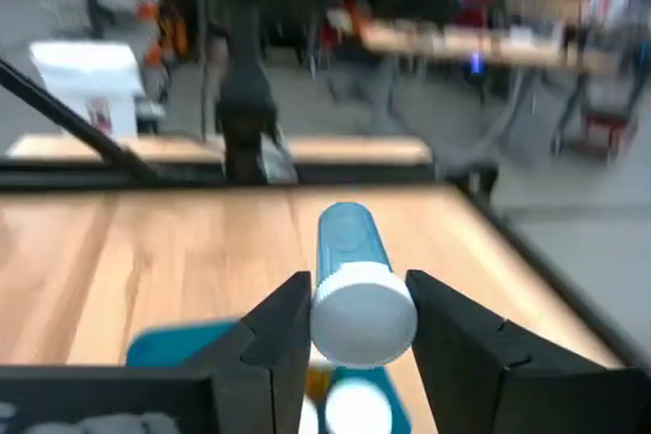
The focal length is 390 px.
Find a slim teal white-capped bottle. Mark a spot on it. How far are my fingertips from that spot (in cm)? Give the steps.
Where the fingertips would meet: pixel (356, 284), depth ≈ 10.9 cm
Slim teal white-capped bottle: pixel (363, 309), depth ≈ 8.9 cm
Forward = object depth - fingertip depth = 8.9 - 10.9 = -2.0 cm
Right of the fingertips ≈ 0.0 cm
Down from the fingertips ≈ 0.2 cm
Total distance = √(forward² + right² + down²) = √((-2.0)² + 0.0² + 0.2²) = 2.0 cm
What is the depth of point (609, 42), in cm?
277.0
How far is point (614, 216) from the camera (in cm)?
245.1
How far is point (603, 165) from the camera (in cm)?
311.8
